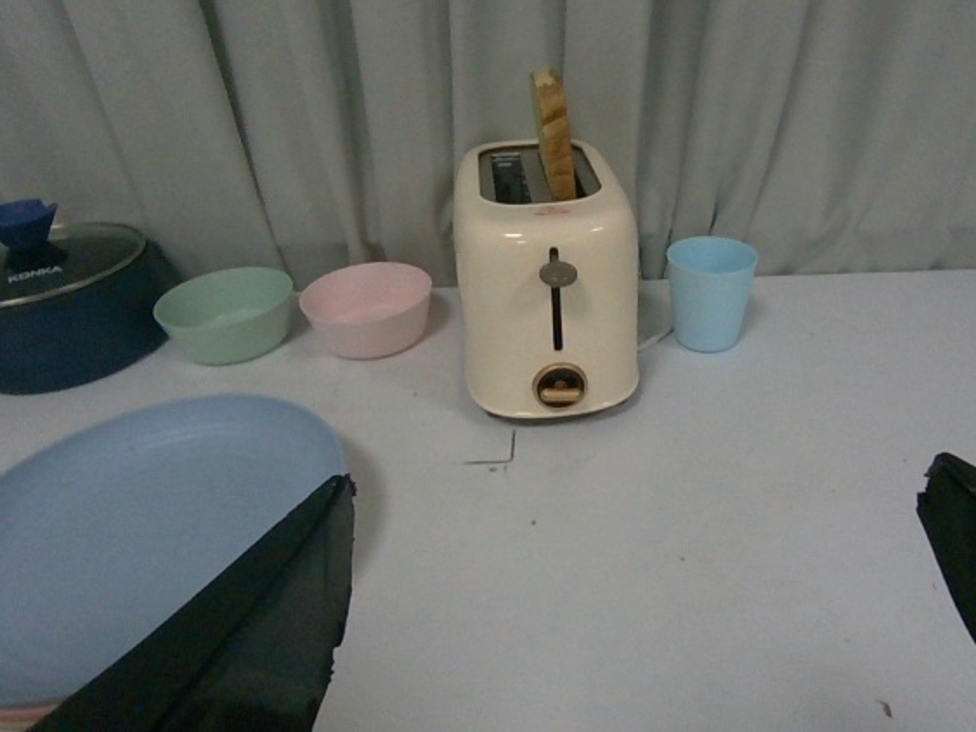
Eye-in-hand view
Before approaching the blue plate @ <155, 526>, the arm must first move 0.265 m to the left and 0.262 m down.
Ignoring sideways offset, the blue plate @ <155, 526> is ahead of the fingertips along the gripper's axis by 0.238 m.
